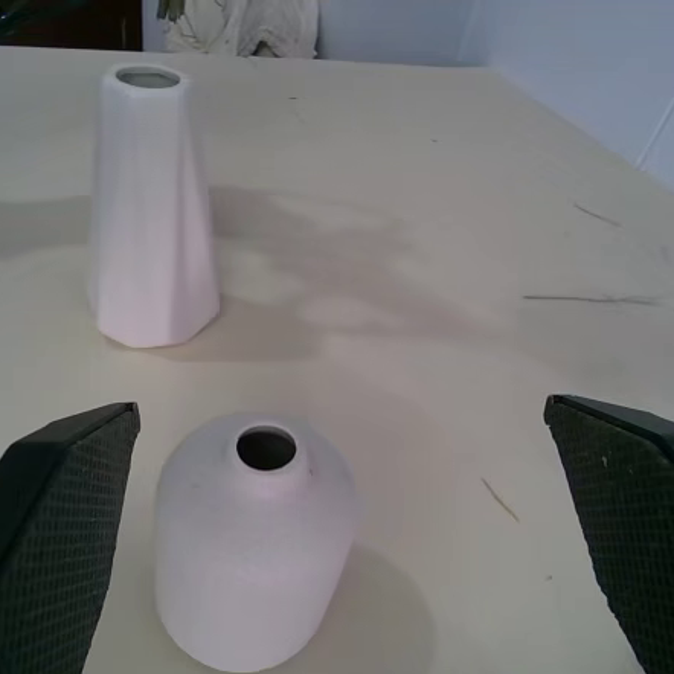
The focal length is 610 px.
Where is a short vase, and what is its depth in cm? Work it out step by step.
Position in the image: (253, 542)
Endpoints: (154, 542), (353, 542)
Size in the image = 353 - 154 = 199 px
Real size ~ 6.3 cm
Depth = focal length * real size / size in the image = 610 * 6.3 / 199 = 19.3 cm
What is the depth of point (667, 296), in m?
0.481
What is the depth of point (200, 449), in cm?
18.8
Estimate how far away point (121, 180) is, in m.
0.289
